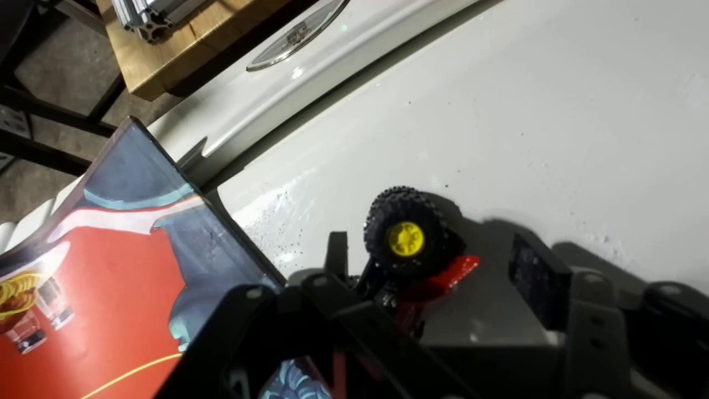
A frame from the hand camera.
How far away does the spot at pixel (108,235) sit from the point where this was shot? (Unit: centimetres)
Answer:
~24.6 centimetres
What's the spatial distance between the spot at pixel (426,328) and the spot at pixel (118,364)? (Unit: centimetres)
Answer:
~17.3 centimetres
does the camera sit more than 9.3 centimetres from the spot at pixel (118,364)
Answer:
Yes
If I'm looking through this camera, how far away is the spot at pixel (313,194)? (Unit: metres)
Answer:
~0.219 metres
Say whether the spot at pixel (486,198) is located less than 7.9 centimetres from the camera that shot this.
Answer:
No
